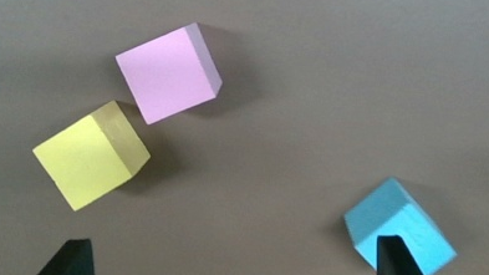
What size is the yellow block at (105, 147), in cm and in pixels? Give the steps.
True span ~ 7.7 cm
Edges: (54, 181), (134, 130)
Apparent span = sqrt((134 - 54)**2 + (181 - 130)**2) = 95 px
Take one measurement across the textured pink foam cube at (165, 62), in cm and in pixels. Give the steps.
True span ~ 5.9 cm
Edges: (155, 38), (184, 108)
Apparent span = sqrt((184 - 155)**2 + (108 - 38)**2) = 76 px
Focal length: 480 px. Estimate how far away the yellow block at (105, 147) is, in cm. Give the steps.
Distance from the camera = focal length * true span / apparent span = 480 * 7.7 / 95 = 38.9 cm
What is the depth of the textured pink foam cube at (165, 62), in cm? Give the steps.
Distance from the camera = focal length * true span / apparent span = 480 * 5.9 / 76 = 37.3 cm
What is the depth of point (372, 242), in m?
0.392
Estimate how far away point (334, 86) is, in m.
0.436
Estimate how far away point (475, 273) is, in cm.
45.7
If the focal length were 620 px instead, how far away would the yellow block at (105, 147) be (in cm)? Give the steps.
Distance from the camera = focal length * true span / apparent span = 620 * 7.7 / 95 = 50.3 cm
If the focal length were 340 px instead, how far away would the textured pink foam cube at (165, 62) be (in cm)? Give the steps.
Distance from the camera = focal length * true span / apparent span = 340 * 5.9 / 76 = 26.4 cm
